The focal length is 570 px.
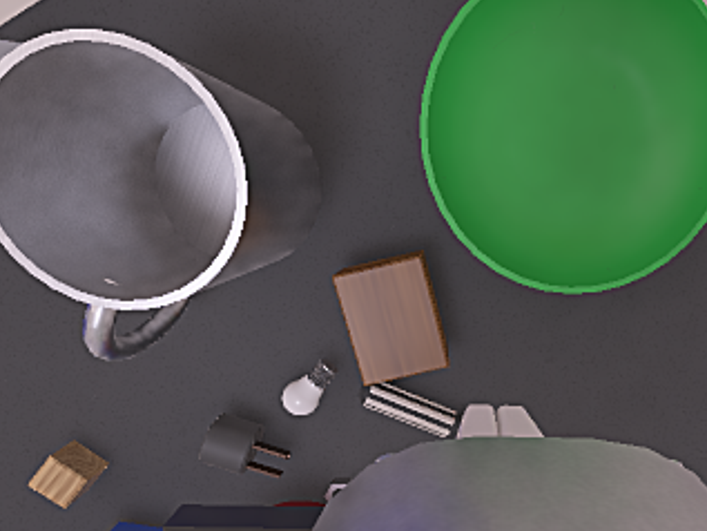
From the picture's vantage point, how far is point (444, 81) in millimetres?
270

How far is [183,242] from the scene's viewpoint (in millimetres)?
317

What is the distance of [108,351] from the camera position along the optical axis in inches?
9.42

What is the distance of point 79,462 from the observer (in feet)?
1.10

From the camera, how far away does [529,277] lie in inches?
10.43

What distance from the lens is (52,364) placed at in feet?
1.14

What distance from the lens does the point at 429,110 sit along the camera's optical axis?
264 mm

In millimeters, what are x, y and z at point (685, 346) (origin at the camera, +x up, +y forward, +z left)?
(-45, 287, -189)

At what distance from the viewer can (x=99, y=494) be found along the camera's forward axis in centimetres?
35.3

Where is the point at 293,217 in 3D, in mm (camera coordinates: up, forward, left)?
(18, 263, 22)
